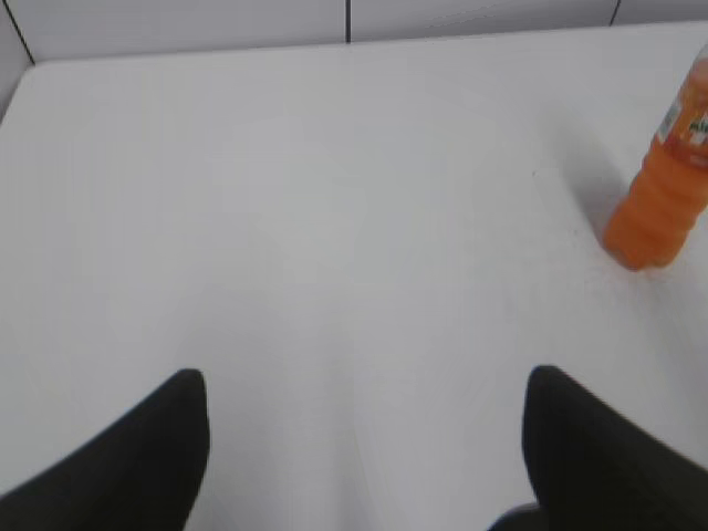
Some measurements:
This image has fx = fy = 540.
### Compare point <449, 350> with point <85, 41>: which one is closer to the camera?
When point <449, 350> and point <85, 41> are compared by distance to the camera, the closer is point <449, 350>.

### What's the 3D distance point <558, 64> to point <308, 290>, in m?
Measured point to point, point <558, 64> and point <308, 290> are 0.460 metres apart.

### Depth to point <456, 166>, please. Use m.
The z-distance from the camera to point <456, 166> is 0.562 metres.

### Could you estimate how far point <308, 290> is from the camera, in m?
The distance between the lens and point <308, 290> is 0.460 metres.

### What's the camera depth reading for point <700, 391>, in m?
The scene depth at point <700, 391> is 0.402 metres.

### What distance separates point <449, 350> from point <700, 391>, in m?
As the crow flies, point <449, 350> to point <700, 391> is 0.183 metres.

### From this vantage point, how far off is point <558, 64>, in m?
The z-distance from the camera to point <558, 64> is 0.690 metres.

### Checking: how far is point <24, 74> from my camera right now, in m?
Seen from the camera, point <24, 74> lies at a depth of 0.669 metres.

